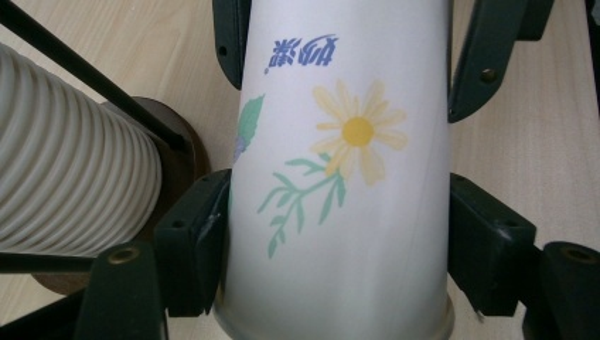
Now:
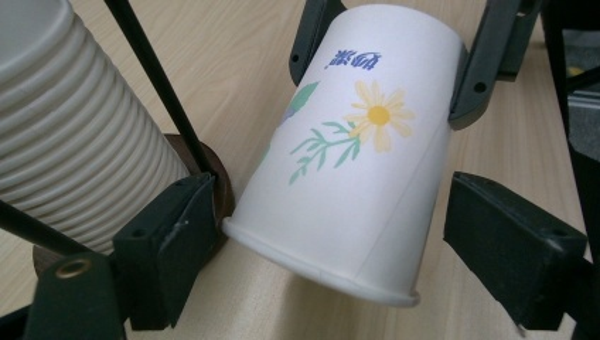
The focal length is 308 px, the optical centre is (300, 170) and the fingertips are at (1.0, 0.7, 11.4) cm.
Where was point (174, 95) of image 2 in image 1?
[106, 77]
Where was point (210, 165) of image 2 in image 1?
[171, 130]
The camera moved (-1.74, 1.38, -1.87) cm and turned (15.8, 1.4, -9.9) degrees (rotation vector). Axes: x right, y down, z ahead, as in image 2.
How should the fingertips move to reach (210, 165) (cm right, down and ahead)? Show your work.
In image 1: (171, 130)
Lens distortion: small
Corrected for the turn = (171, 130) rotated by (-15.8, -1.4, 9.9) degrees = (165, 193)
Disparity in x = 165 - 210 = -45 px
Pixels from centre = 165 - 300 = -135 px
Depth = (focal length * move right - pixels from centre * move ahead) / disparity = (308 * (-1.74) - (-135) * (-1.87)) / (-45) = (-535.92 - 252.45) / (-45) = -788.37 / (-45) = 17.5 cm
Right of the camera = (x - centre x) * depth / focal length = (210 - 300) * 17.5 / 308 = -5.1 cm
Down from the camera = (y - centre y) * depth / focal length = (165 - 170) * 17.5 / 308 = -0.3 cm
Offset = (right, down, depth) - fingertips = (-5.1, -0.3, 17.5) - (1.0, 0.7, 11.4) = (-6.1, -1.0, 6.1) cm
Between the fingers? no
